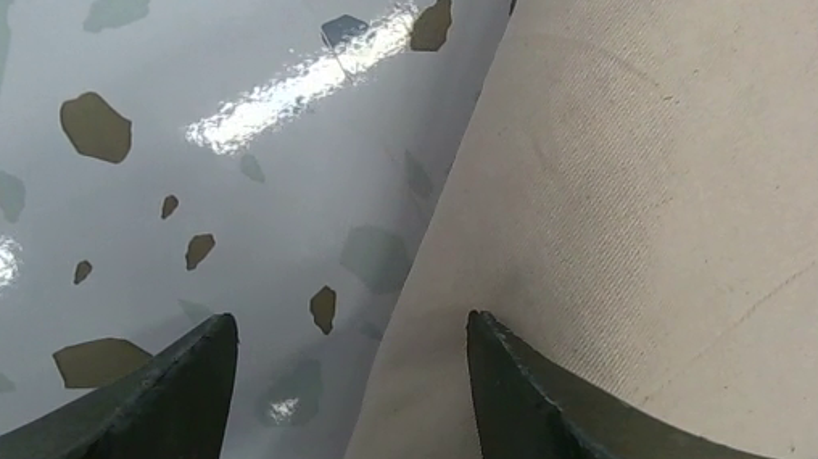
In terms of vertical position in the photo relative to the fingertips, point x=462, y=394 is further down.
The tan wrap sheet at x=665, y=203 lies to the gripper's right.
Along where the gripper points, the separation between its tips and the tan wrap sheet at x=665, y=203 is 1.3 cm.
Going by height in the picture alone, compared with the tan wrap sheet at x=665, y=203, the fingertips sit lower.
